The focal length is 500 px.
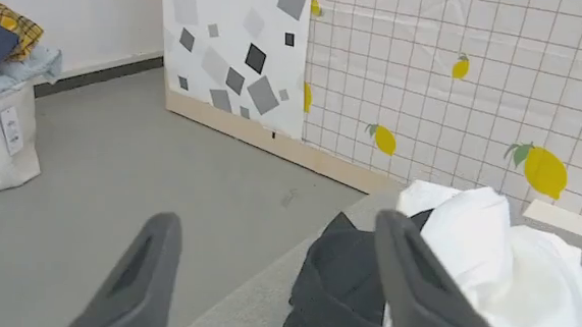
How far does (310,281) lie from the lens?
308 mm

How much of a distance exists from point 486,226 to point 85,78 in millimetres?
1796

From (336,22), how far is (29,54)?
0.717 meters

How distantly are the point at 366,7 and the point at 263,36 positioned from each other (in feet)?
0.970

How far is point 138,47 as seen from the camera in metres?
1.967

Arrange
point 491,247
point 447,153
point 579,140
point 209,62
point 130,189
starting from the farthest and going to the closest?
point 209,62
point 130,189
point 447,153
point 579,140
point 491,247

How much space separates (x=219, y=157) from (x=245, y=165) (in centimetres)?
8.9

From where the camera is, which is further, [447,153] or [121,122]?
[121,122]

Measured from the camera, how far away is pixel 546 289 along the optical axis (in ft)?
0.949

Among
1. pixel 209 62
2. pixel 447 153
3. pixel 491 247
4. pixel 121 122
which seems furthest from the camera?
pixel 121 122

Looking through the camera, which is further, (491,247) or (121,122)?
(121,122)

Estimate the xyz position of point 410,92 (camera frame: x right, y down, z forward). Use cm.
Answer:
(25.1, -15.4, 111.8)

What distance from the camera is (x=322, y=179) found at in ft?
4.447

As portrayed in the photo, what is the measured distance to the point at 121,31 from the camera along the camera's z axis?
1.876 meters

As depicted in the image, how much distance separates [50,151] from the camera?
1.409 metres

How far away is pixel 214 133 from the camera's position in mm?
1572

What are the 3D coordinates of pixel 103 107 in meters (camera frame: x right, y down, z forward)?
(-0.655, -0.196, 1.711)

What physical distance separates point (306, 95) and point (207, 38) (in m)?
0.351

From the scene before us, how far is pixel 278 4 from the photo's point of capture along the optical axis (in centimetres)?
124.3

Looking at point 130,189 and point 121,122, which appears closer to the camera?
point 130,189

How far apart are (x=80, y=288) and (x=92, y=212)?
26.8 centimetres

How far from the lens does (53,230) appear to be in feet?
3.549

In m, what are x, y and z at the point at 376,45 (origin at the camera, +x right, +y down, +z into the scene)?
(0.181, -0.259, 1.131)
